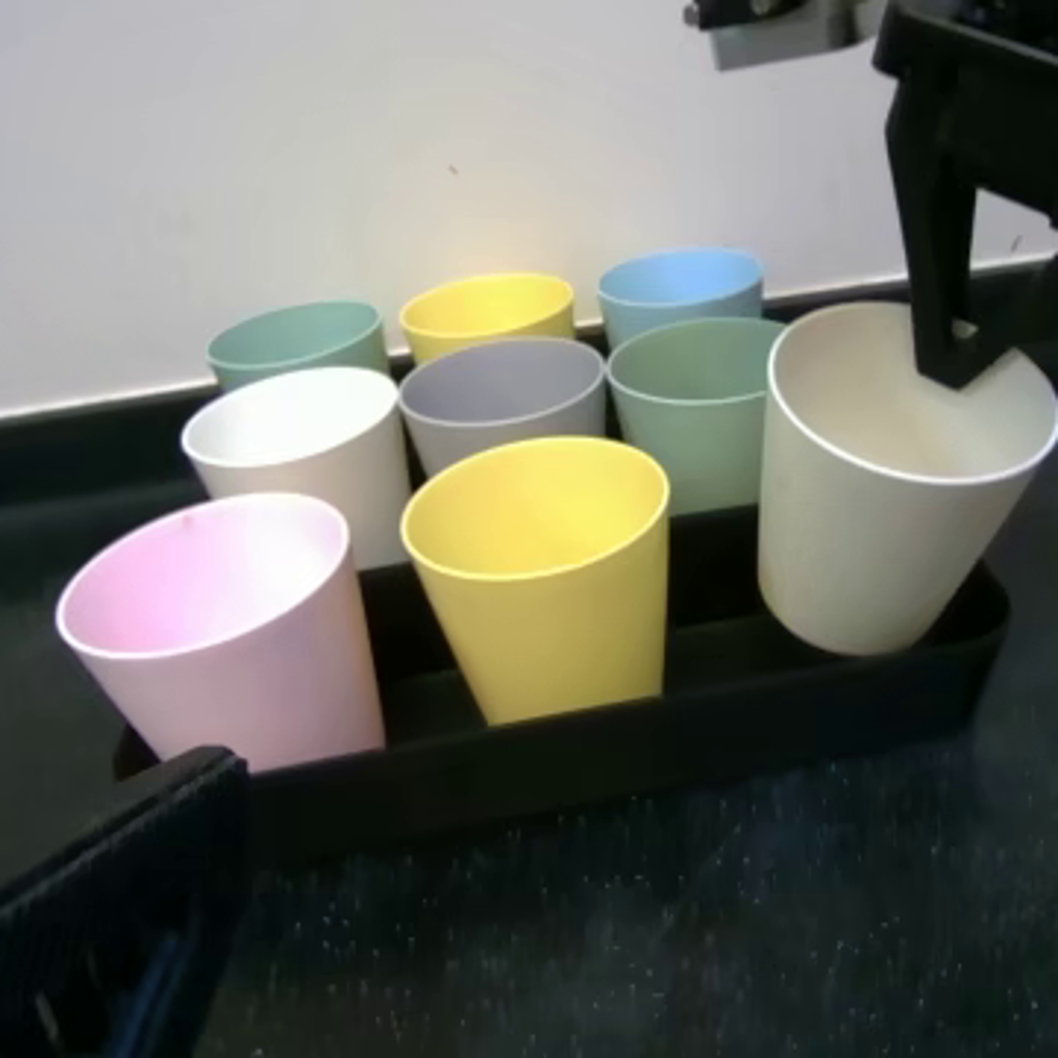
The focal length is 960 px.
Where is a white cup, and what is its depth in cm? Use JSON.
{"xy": [883, 439], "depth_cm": 28.7}
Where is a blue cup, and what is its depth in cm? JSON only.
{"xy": [692, 274], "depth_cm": 44.2}
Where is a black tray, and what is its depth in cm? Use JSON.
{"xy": [771, 703], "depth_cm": 28.0}
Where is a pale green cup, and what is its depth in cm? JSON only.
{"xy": [686, 371], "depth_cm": 39.4}
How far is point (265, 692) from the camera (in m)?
0.255
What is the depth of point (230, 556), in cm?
29.6
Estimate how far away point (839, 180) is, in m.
0.493
